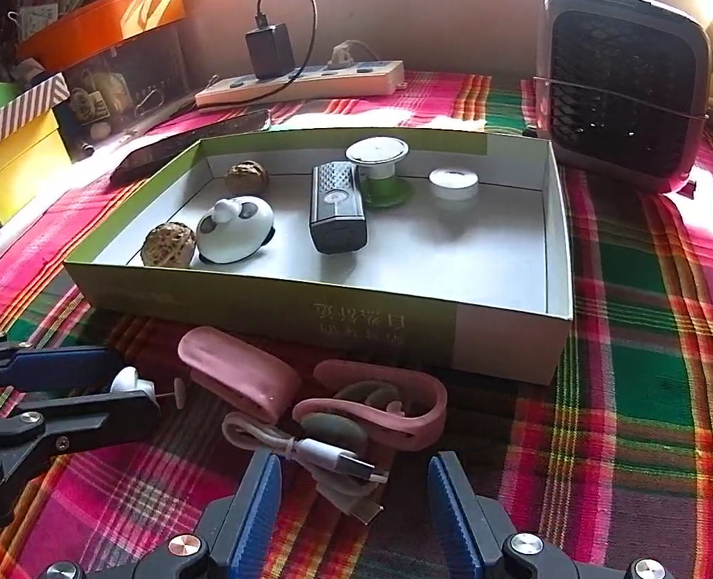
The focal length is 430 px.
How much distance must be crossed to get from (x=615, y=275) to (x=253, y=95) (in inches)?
17.21

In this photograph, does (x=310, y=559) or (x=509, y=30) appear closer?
(x=310, y=559)

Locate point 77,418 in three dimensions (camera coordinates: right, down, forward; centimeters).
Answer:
(-9.1, 3.9, 11.4)

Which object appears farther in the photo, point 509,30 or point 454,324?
point 509,30

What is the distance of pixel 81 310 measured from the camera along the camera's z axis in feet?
0.720

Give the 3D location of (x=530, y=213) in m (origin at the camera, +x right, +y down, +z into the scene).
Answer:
(0.096, -0.044, 0.222)

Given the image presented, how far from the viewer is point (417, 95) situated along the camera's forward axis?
1.368 ft

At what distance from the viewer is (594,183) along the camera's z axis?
0.250 m

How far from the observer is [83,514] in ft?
0.406

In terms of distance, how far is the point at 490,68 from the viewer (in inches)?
19.88

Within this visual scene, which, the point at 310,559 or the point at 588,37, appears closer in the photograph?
the point at 310,559

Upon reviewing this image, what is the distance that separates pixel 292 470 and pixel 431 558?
54 millimetres

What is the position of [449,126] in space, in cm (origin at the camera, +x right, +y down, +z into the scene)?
(7.7, -13.9, 33.7)

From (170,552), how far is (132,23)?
646 millimetres

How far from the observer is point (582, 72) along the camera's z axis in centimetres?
21.6

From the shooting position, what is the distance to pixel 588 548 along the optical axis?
9.8cm

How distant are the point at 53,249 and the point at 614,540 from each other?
1.323 ft

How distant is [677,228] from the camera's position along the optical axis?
209mm

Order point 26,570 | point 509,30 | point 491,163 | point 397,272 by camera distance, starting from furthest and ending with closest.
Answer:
point 509,30 → point 491,163 → point 397,272 → point 26,570

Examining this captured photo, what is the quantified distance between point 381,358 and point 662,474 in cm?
11.5

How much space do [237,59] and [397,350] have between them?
64.3cm

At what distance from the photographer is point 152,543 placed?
0.115 meters

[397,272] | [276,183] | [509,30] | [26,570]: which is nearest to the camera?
[26,570]
